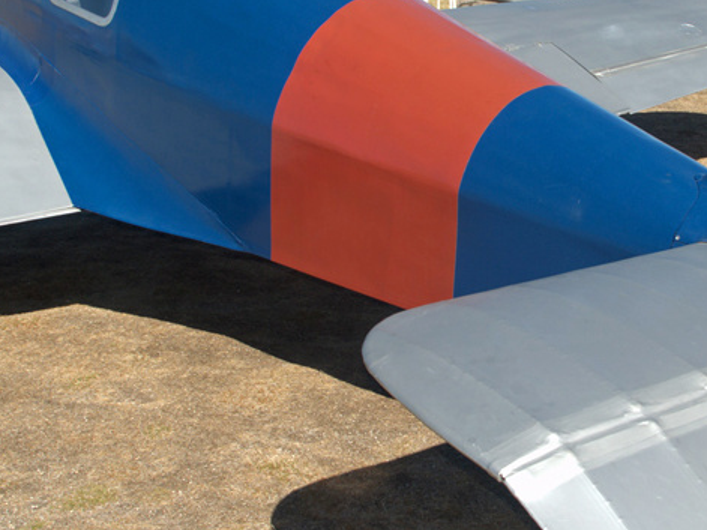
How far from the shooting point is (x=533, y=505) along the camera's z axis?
1873 mm

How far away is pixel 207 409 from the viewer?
17.1 ft

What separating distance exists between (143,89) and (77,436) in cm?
182

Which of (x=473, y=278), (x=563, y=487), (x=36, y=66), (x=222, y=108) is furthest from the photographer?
(x=36, y=66)

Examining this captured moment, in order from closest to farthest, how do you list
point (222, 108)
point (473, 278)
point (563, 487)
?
point (563, 487) < point (473, 278) < point (222, 108)

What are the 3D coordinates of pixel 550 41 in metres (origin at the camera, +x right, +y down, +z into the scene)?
(1.57, -1.79, 7.86)

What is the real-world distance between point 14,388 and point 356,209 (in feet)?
7.15

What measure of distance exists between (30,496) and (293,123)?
6.27 ft

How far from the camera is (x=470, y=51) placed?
4.47m

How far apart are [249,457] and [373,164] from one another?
4.71 ft

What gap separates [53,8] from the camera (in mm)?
6307

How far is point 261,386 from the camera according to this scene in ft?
17.8

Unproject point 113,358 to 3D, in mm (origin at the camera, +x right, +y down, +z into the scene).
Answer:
(-1285, 499, 5898)

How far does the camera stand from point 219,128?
513 centimetres

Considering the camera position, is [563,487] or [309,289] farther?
[309,289]

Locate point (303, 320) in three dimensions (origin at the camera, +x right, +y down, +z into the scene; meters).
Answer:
(-0.28, 0.33, 6.29)

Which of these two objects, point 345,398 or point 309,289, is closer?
point 345,398

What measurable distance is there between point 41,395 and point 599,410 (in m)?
3.94

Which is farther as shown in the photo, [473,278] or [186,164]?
[186,164]

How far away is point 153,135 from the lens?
5.57 meters

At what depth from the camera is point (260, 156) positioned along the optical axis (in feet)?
16.2

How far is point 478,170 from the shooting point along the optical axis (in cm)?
403

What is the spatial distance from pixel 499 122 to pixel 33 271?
4.41m
